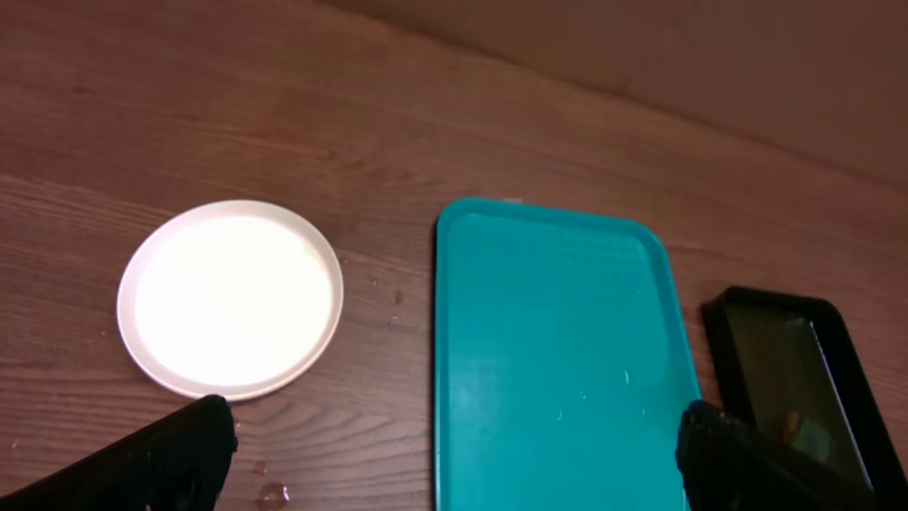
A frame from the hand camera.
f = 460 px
The left/right displacement of the plates at x=231, y=300 relative to the tool tip is 20.5 cm to the left.
Along the gripper's pointing direction, the plates at x=231, y=300 lies ahead of the fingertips by 28.9 cm.
